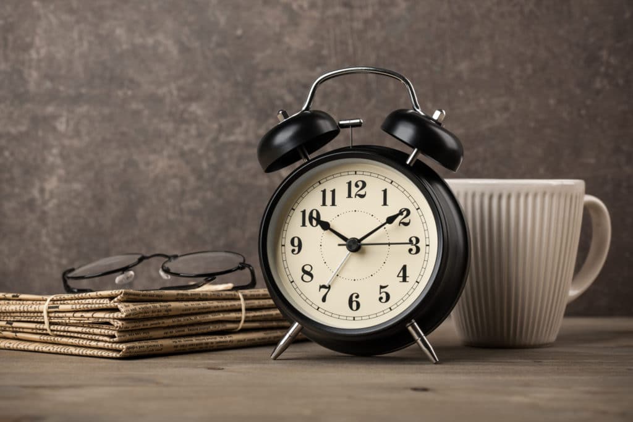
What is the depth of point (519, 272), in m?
0.666
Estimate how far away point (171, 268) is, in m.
0.704
